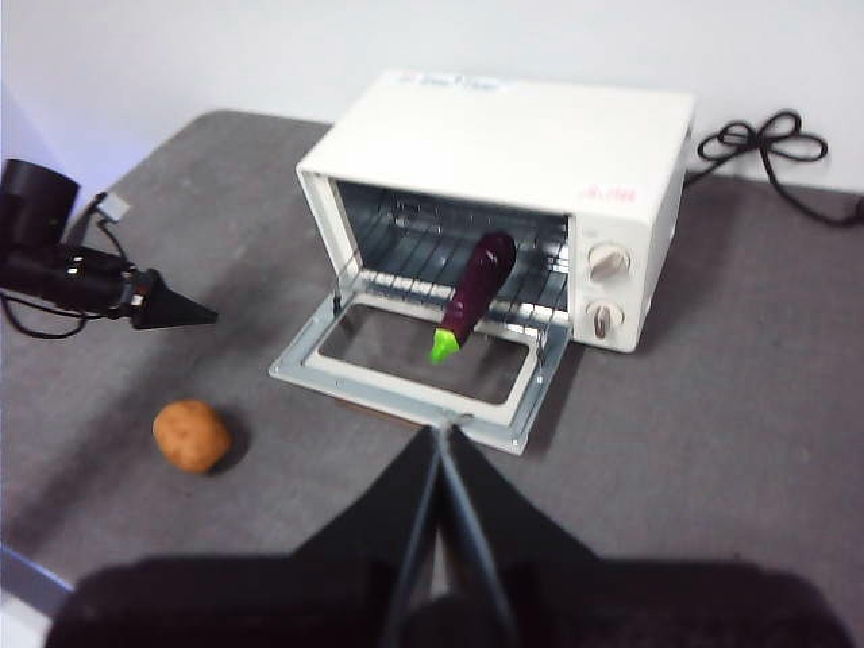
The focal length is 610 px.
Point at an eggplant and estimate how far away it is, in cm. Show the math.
Location: (483, 276)
Edge pixels: (447, 356), (505, 232)
Apparent span = √((505 - 447)² + (356 - 232)²) = 137 px
Physical span ≈ 14.8 cm
Depth = focal length × physical span / apparent span = 610 × 14.8 / 137 = 65.9 cm
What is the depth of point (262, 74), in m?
1.05
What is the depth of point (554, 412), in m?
0.63
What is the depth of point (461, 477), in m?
0.10
